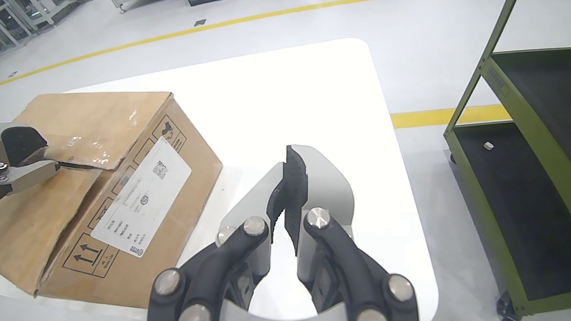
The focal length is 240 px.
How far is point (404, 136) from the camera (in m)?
1.109
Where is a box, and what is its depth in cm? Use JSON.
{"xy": [130, 188], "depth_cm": 24.8}
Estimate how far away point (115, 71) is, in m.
2.117
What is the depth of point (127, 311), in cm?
31.2
